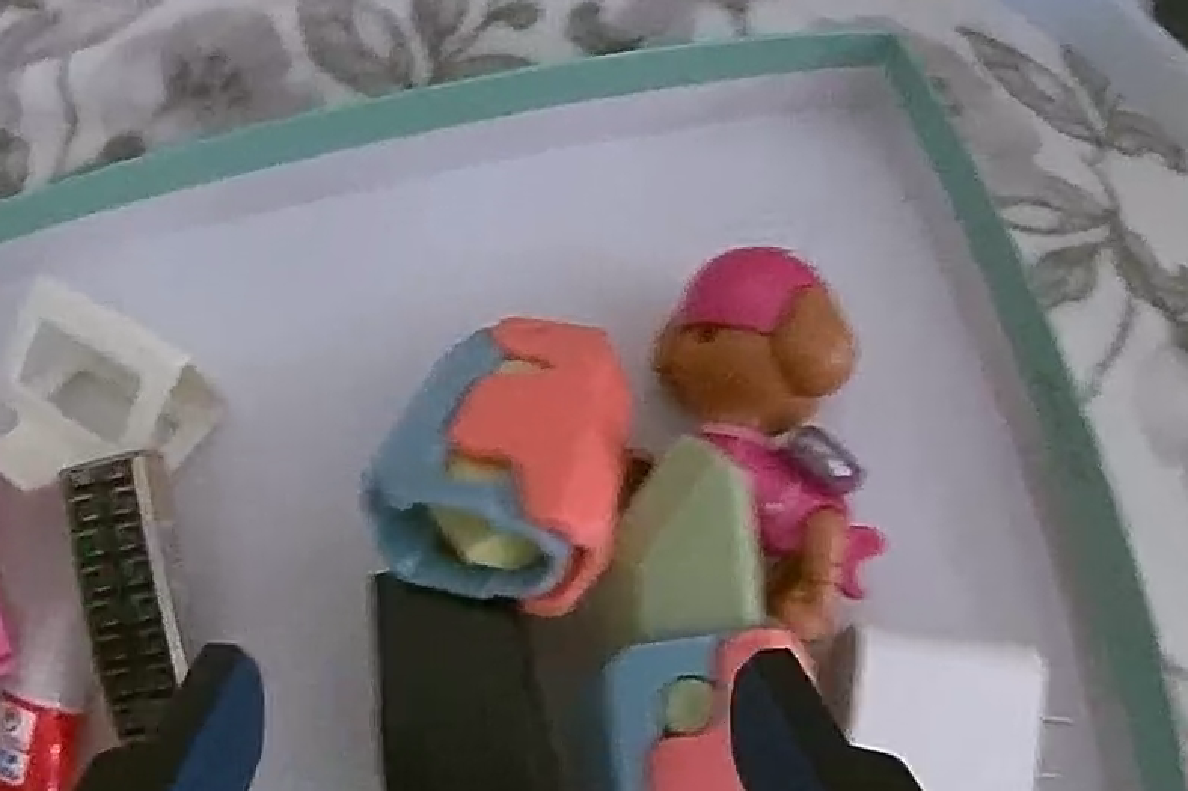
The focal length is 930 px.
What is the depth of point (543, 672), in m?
0.168
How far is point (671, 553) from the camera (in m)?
0.158
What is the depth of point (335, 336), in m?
0.224
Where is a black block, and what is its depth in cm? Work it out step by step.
Position in the image: (465, 749)
Opposite edges: (377, 713), (544, 701)
Span in the image = √((544 - 377)² + (713 - 701)²) = 167 px
Physical span ≈ 2.9 cm
Depth = focal length · physical span / span in the image = 930 · 2.9 / 167 = 16.1 cm
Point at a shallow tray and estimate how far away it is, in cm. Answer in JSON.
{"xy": [1000, 259], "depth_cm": 19.5}
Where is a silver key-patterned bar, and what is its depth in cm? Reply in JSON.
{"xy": [125, 598], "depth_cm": 17.4}
